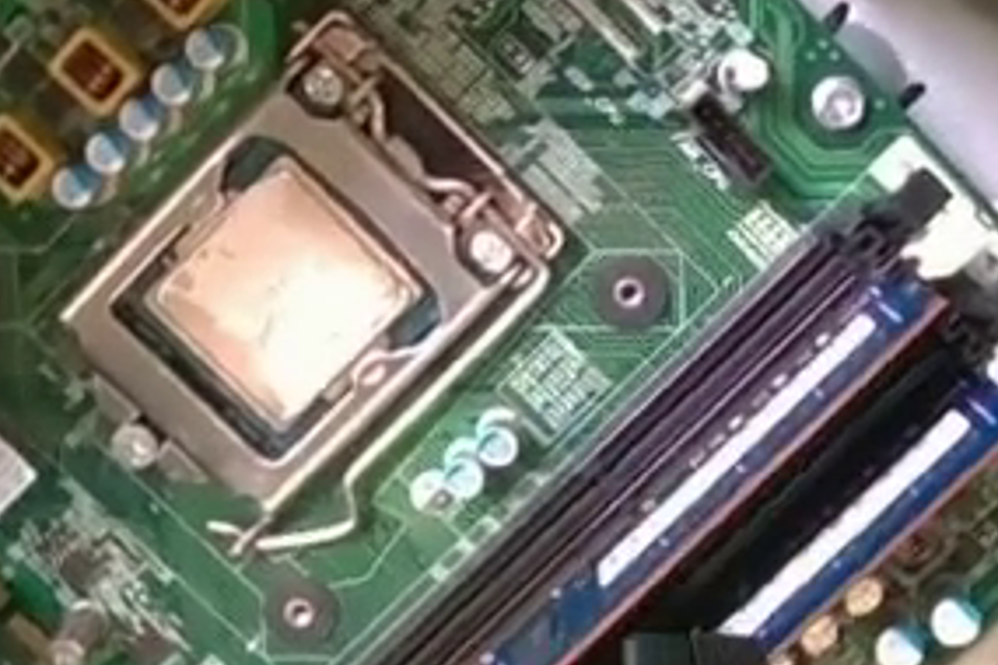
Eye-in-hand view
The processor socket at <348, 250> is roughly seven centimetres across.
As far as I can tell, the motherboard at <215, 215> is twenty-one centimetres from the camera.
Looking through the camera, the processor socket at <348, 250> is about twenty-one centimetres away.
